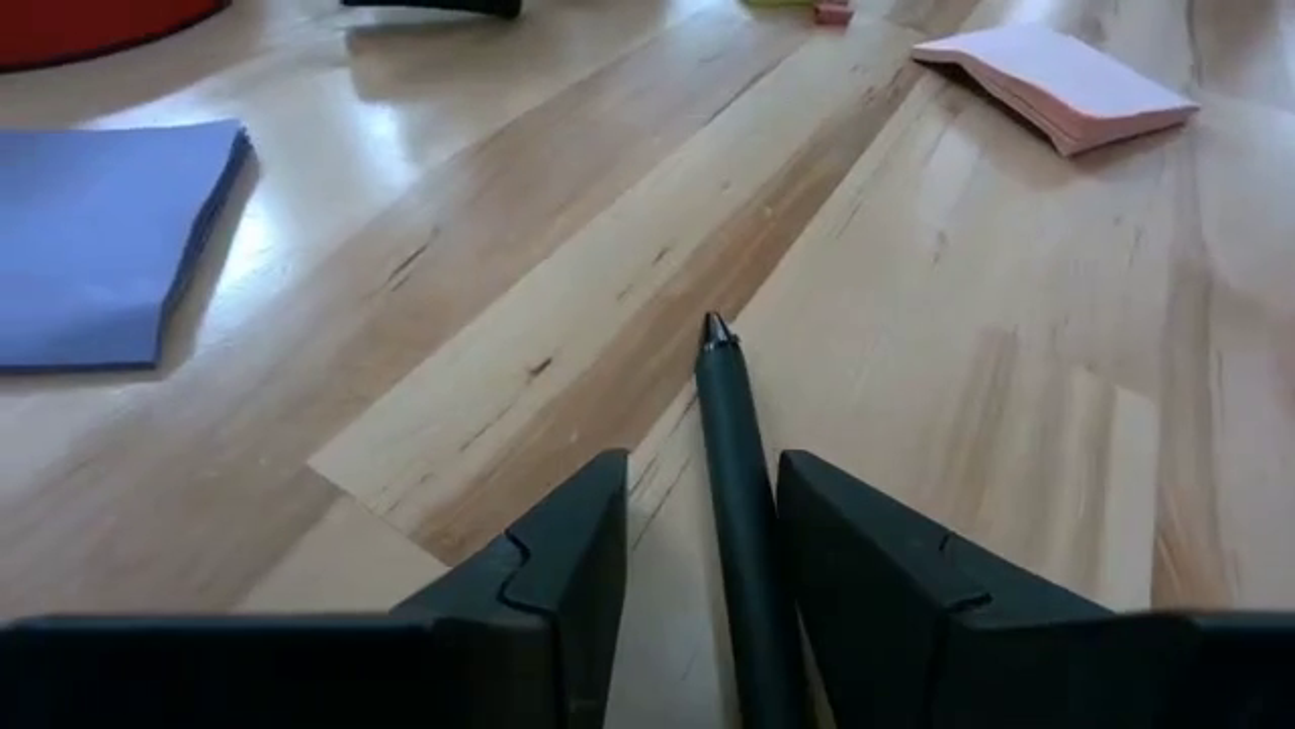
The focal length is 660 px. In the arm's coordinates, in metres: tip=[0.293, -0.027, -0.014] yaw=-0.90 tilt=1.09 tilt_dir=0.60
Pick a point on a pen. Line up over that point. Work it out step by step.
Pen: at (733, 487)
Spot straight below the gripper: (711, 486)
Gap right in the picture ≈ 0.004 m
Gap up in the picture ≈ 0.000 m
Picture right, in the arm's axes = (cos(yaw), sin(yaw)) = (cos(-0.90), sin(-0.90)) = (0.622, -0.783)
Picture up, in the arm's axes = (-sin(yaw), cos(yaw)) = (0.783, 0.622)
Move = gap right × picture right + gap up × picture up = 0.004 × (0.622, -0.783) + 0.000 × (0.783, 0.622) = (0.002, -0.003) m
New position = tip + move = (0.293, -0.027) + (0.002, -0.003) = (0.295, -0.030) m
Distance to move = √(0.002² + (-0.003)²) = 0.004 m
Lined up already (within 0.02 m)? 0.004 < 0.02, so yes
